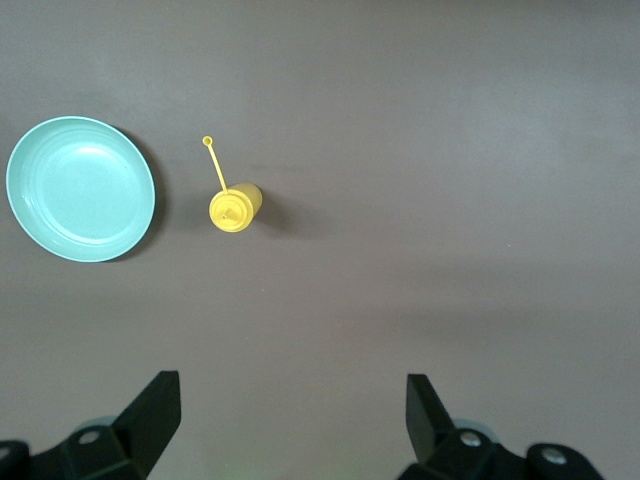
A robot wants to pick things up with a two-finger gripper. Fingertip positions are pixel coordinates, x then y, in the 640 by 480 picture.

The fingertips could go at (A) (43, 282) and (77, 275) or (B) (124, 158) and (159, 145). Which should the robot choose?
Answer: B

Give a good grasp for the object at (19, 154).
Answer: [[6, 203], [54, 193]]

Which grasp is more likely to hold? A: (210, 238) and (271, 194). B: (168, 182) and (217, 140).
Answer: A

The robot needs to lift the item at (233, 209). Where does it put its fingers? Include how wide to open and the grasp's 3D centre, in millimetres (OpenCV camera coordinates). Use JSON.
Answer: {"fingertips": [[211, 180], [255, 228]], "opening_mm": 72, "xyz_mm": [-100, -41, 440]}

